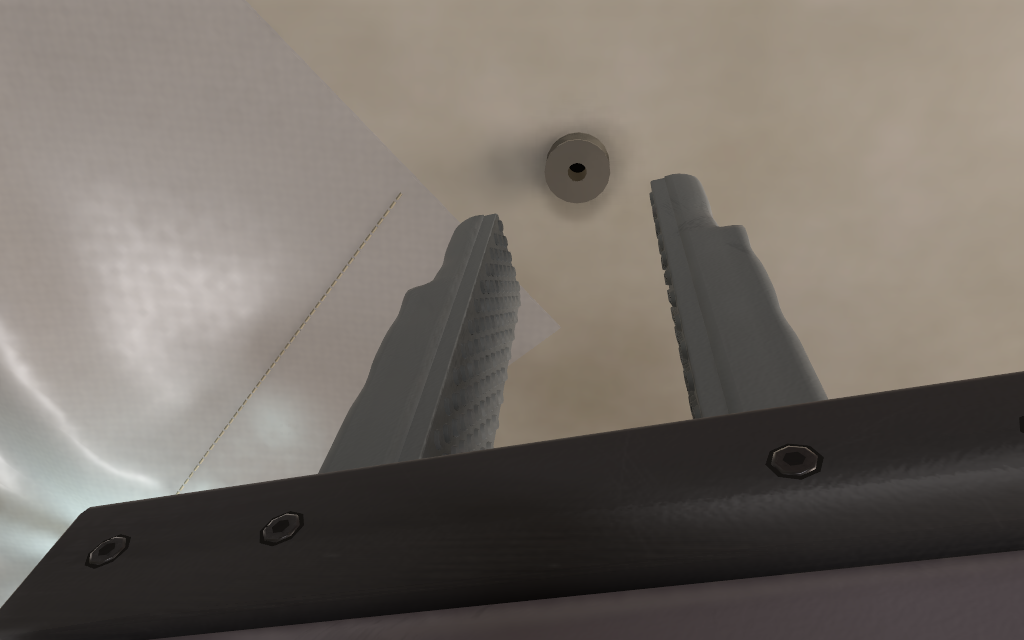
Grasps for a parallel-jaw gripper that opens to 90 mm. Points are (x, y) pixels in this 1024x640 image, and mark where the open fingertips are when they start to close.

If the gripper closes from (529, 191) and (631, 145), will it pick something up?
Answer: Yes

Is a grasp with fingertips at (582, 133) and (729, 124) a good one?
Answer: No

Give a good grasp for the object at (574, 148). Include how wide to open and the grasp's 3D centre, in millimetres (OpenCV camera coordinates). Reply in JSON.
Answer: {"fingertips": [[513, 163], [643, 167]], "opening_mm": 43, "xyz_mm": [22, -51, 244]}

